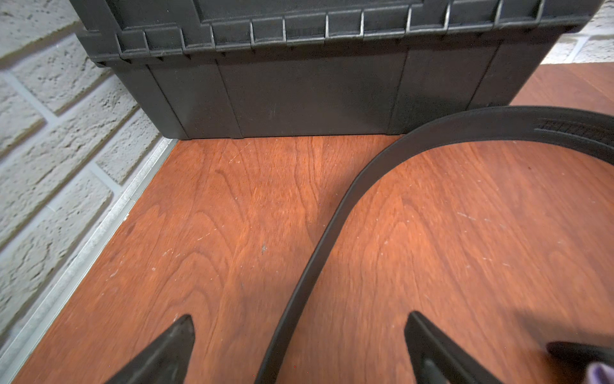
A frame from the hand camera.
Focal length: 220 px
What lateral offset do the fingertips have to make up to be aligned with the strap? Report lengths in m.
right by 0.209 m
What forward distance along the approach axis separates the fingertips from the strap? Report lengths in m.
0.168 m
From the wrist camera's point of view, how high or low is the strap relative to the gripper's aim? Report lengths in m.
up by 0.049 m
